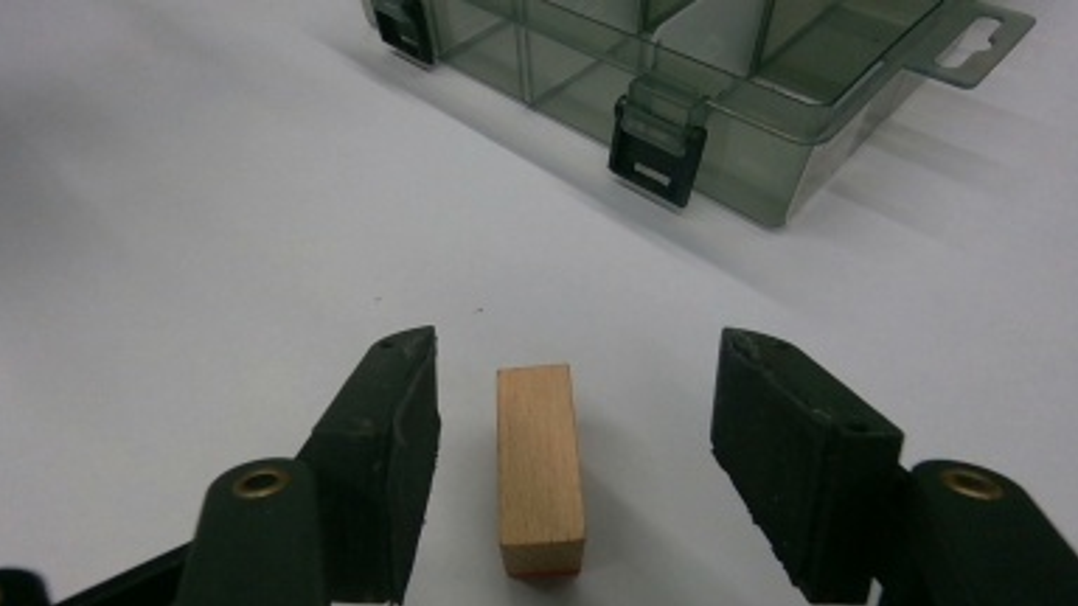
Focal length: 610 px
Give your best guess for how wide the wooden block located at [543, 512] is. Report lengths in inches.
0.6 inches
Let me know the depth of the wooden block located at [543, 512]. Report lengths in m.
0.105 metres
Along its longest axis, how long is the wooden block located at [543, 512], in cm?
3.9 centimetres
